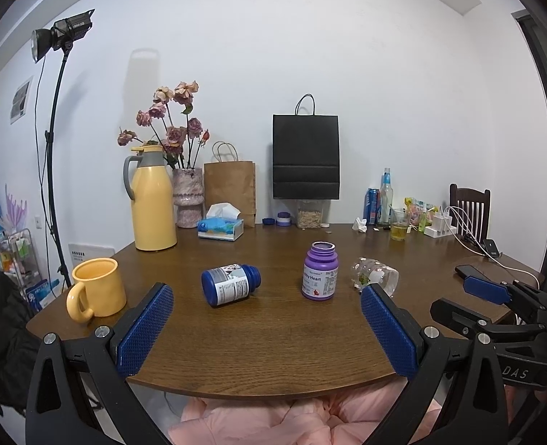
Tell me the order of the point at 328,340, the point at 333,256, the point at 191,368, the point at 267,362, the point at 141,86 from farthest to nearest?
the point at 141,86
the point at 333,256
the point at 328,340
the point at 267,362
the point at 191,368

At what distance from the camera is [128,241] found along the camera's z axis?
95.9 cm

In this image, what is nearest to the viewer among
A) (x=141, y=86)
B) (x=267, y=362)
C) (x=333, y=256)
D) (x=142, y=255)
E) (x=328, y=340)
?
(x=267, y=362)

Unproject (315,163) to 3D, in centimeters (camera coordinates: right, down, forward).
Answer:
(15.5, -21.9, 79.6)

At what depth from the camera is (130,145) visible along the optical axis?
0.848 metres

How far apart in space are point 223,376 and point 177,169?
2.480 ft

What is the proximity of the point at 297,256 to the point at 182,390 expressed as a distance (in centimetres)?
47.0

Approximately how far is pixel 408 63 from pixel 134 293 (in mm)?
1494

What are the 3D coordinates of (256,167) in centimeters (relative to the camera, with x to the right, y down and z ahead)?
(-7.2, -23.1, 91.4)

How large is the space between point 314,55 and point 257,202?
742 mm

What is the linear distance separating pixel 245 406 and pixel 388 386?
214 millimetres

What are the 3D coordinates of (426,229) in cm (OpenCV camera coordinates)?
(66.4, 3.2, 80.0)

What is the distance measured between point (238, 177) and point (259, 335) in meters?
0.675

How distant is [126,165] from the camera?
0.500m

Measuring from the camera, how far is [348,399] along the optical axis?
0.867 feet

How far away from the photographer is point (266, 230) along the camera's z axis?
2.807ft

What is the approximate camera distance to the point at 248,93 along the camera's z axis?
834 mm

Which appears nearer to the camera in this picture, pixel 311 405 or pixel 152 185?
pixel 311 405

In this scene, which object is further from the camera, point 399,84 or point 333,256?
point 399,84

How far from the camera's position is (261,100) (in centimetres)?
84.4

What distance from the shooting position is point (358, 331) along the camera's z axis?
0.296 m

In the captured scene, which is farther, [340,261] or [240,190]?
[240,190]

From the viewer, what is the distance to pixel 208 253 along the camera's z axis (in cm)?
60.6
